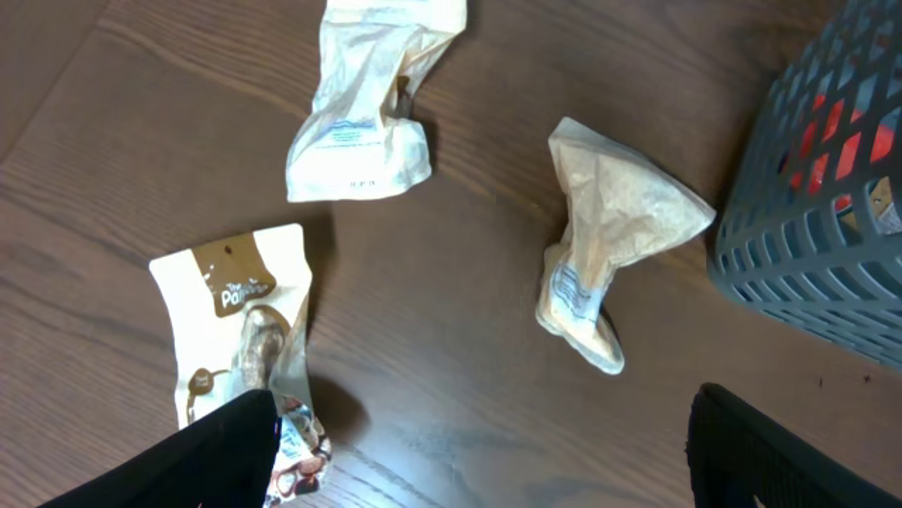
Relative to the end effector, the tan packet at (x=233, y=282) falls on the left.
Compared with the fingertips, the white pouch at (x=358, y=154) sits off to the side by 7.9 cm left.
Relative to my fingers, the cream packet at (x=637, y=213) is on my right.
